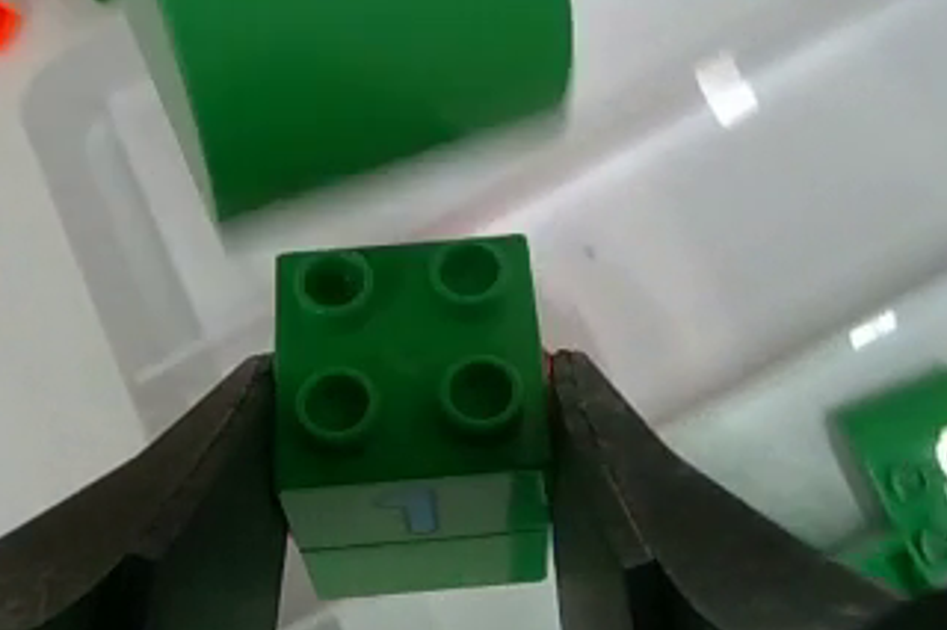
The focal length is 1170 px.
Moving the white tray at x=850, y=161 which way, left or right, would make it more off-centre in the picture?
right
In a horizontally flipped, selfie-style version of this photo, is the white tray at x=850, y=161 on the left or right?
left
